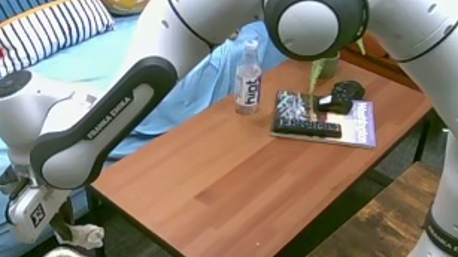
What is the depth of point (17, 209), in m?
0.925
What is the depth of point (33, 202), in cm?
94.3
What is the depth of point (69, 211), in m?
1.058
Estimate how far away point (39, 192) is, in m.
0.955
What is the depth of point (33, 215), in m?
0.951
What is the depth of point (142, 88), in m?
0.778
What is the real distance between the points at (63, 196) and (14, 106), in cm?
22.2
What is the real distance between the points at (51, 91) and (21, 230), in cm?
23.2
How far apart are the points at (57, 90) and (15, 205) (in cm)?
19.6
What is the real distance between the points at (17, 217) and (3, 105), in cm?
18.4
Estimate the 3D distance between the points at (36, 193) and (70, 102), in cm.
17.6
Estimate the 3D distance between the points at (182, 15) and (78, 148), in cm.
22.9
